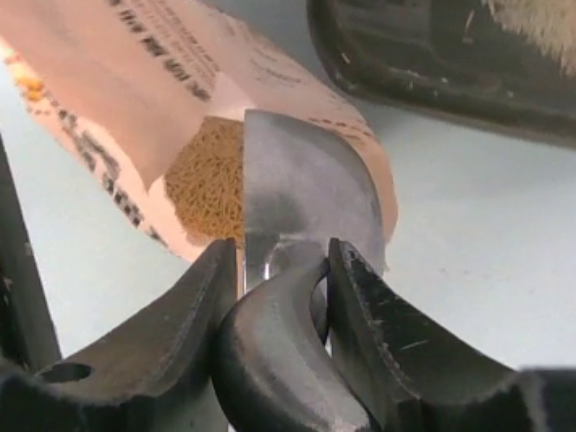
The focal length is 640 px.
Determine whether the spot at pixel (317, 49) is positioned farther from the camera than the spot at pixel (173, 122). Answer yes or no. yes
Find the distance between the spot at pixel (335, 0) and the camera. 0.358 m.
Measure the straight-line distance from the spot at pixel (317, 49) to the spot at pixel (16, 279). roughly 0.281 m
